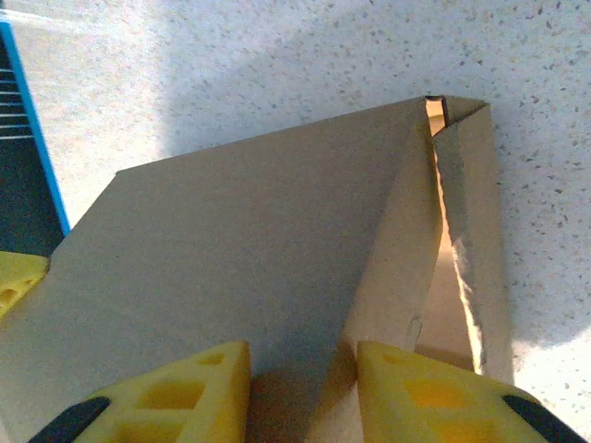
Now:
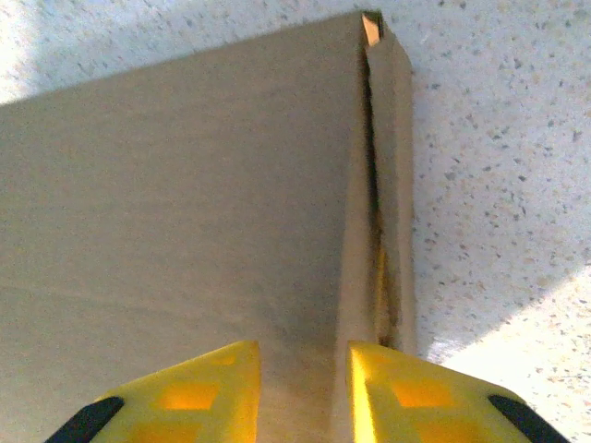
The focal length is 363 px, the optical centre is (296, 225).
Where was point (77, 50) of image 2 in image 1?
[197, 136]
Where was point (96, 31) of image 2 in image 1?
[209, 121]
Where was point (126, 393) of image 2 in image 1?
on the gripper
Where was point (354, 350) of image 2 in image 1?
on the gripper
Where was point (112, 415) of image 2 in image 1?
on the gripper
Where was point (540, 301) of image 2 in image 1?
out of view
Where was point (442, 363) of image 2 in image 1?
[514, 357]
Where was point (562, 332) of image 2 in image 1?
out of view
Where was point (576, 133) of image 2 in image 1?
out of view
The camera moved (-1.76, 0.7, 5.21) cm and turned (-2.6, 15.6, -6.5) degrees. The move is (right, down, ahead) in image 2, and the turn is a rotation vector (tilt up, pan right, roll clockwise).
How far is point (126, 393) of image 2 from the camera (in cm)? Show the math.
Same point in image 1: it moves with the camera, so can't triangulate
Depth by eye ≈ 6.5 cm
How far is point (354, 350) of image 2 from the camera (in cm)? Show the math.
Same point in image 1: it moves with the camera, so can't triangulate
Depth by eye ≈ 8.3 cm
